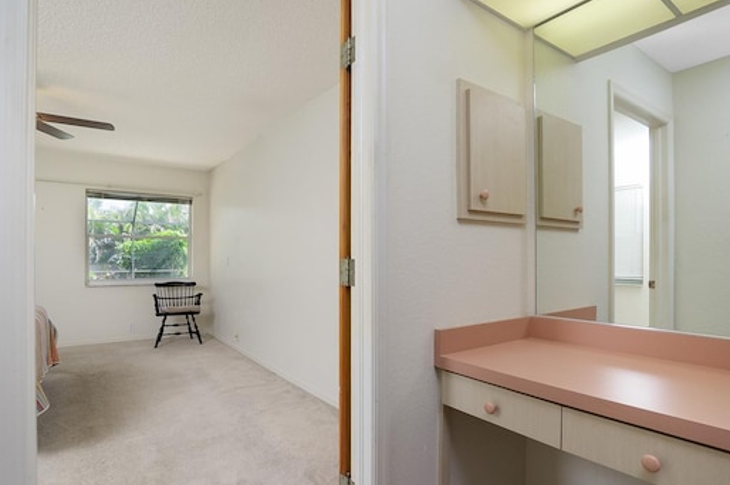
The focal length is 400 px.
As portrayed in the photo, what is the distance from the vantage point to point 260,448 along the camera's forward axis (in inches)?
92.6

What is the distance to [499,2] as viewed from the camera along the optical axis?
5.26 feet

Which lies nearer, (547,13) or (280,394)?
(547,13)

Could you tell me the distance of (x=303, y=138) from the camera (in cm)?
355

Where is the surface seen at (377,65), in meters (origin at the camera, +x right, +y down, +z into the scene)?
(0.04, -0.56, 1.30)

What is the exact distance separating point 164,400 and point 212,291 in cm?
286

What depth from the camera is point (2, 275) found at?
767mm

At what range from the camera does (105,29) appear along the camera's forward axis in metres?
2.45

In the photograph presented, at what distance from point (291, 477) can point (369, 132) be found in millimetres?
1768

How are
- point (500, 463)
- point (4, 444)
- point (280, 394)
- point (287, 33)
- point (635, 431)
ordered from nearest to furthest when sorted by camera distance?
point (4, 444) < point (635, 431) < point (500, 463) < point (287, 33) < point (280, 394)

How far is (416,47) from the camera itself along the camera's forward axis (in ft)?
4.59

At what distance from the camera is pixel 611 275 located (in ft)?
5.01

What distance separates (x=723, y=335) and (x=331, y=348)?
2.39 meters

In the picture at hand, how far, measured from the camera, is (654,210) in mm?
1421

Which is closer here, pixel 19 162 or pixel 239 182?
pixel 19 162

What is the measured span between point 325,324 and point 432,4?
7.57ft

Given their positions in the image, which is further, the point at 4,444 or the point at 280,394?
the point at 280,394

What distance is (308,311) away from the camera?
339 cm

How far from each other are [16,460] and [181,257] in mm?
5683

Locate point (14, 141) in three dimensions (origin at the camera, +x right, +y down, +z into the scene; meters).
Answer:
(-0.64, -0.18, 0.79)

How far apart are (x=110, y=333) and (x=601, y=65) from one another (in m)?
6.19

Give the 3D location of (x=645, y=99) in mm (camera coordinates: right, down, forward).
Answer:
(1045, -529, 1455)

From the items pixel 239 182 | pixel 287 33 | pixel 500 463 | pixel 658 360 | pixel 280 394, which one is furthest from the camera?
pixel 239 182
